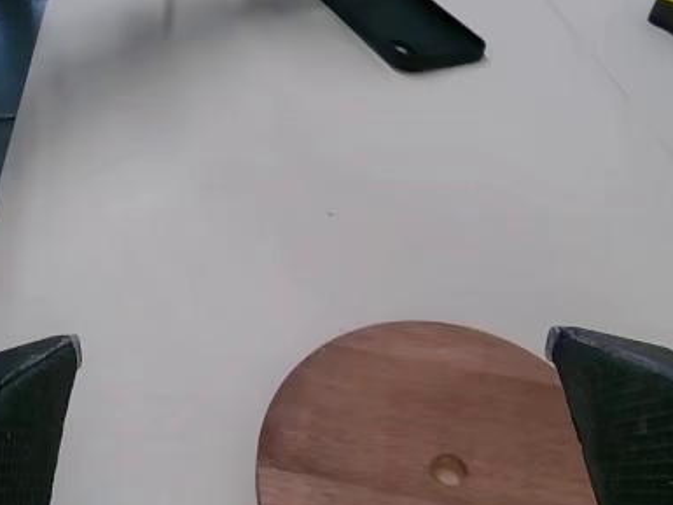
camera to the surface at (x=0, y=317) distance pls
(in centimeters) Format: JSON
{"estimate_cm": 29.2}
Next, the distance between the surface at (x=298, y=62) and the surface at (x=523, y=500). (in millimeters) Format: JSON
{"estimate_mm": 326}
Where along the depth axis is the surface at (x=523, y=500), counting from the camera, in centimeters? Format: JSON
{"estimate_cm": 25.1}
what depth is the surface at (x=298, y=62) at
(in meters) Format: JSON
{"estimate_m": 0.475}
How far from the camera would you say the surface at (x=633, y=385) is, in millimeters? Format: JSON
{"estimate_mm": 87}
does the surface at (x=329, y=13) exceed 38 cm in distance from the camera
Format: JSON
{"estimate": true}
